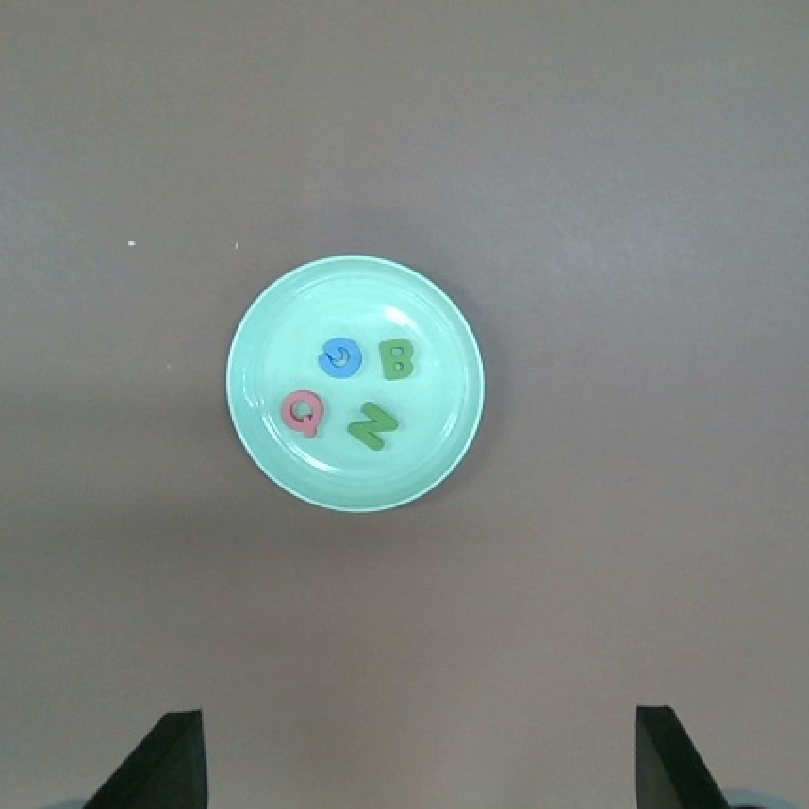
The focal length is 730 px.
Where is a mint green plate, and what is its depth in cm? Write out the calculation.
Pixel: (357, 372)
Endpoints: (227, 384), (483, 384)
Span in the image = 483 − 227 = 256 px
Actual span ≈ 19.8 cm
Depth = focal length × actual span / span in the image = 730 × 19.8 / 256 = 56.5 cm
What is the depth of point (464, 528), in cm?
61.1
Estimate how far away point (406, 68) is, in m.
0.54
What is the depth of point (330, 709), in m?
0.64
